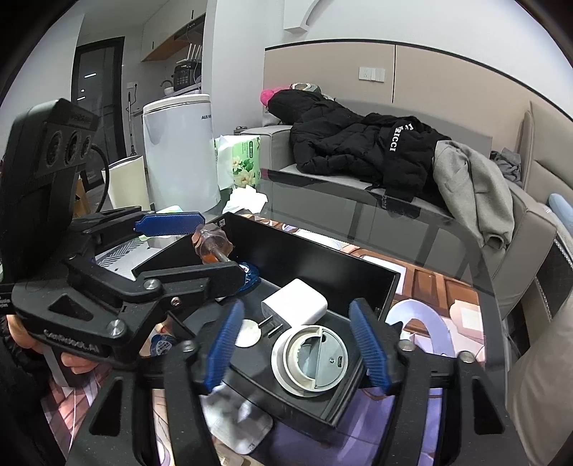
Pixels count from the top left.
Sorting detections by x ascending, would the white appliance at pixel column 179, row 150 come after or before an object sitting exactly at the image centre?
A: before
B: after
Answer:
A: before
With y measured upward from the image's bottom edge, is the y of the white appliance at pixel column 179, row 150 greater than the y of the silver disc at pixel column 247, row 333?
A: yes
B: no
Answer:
A: yes
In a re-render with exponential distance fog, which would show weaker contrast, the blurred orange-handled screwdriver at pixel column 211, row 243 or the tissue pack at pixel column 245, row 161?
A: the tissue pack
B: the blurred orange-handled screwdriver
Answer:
A: the tissue pack
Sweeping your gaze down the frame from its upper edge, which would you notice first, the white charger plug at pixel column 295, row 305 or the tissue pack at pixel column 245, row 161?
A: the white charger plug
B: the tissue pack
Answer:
B: the tissue pack
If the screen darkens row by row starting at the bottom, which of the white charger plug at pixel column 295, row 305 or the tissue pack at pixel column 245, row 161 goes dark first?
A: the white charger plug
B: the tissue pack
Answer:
A: the white charger plug
